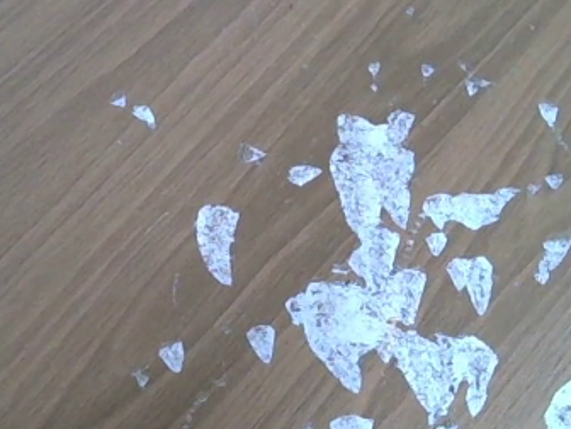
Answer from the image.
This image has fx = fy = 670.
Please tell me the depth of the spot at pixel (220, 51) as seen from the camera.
The depth is 239 mm.
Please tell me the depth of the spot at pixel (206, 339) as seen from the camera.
The depth is 199 mm.
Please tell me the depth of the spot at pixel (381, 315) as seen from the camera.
The depth is 205 mm.
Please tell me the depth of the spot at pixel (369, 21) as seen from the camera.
The depth is 247 mm.
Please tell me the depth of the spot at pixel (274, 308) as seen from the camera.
The depth is 204 mm.
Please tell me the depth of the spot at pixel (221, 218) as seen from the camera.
The depth is 215 mm.
